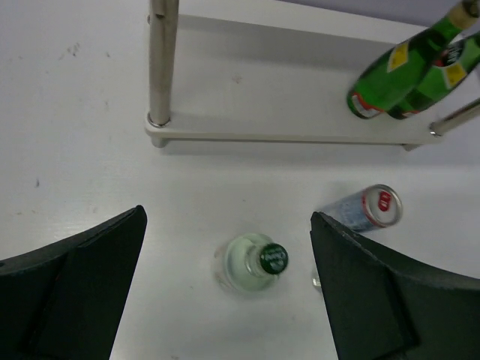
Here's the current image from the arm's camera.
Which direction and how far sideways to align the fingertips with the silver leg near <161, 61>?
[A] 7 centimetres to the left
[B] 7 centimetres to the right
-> [A]
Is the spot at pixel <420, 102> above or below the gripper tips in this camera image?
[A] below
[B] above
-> [B]
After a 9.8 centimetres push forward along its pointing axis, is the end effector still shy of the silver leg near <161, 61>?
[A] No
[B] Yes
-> [B]
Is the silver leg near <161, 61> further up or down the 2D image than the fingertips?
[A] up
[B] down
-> [A]
